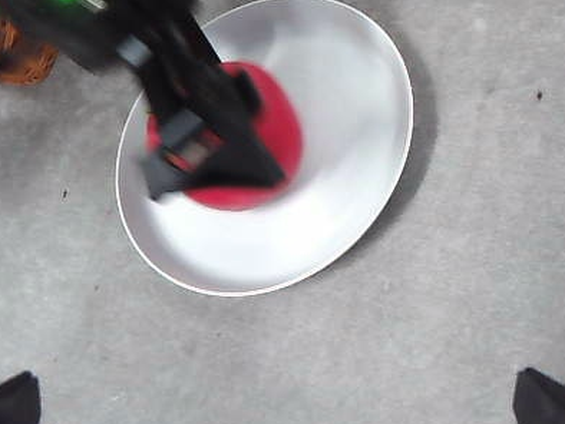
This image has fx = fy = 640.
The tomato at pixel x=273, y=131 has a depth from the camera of 13.4 in.
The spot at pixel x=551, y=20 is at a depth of 13.3 in.
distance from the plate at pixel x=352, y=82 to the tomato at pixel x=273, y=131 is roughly 2.4 in
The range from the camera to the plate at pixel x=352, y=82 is 14.6 in.
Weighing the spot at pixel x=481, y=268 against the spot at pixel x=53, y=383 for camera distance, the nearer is the spot at pixel x=481, y=268.
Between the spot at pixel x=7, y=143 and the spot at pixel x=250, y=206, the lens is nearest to the spot at pixel x=250, y=206.
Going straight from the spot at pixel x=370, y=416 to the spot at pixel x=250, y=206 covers 5.1 in.
